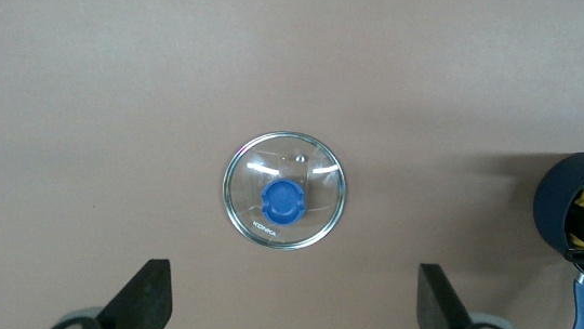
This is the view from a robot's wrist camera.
How much approach distance remains between the fingertips and the blue knob? [meters] Leave out the unit. Answer: 0.368
Left or right: which way must the jaws travel to line up with the blue knob? Answer: left
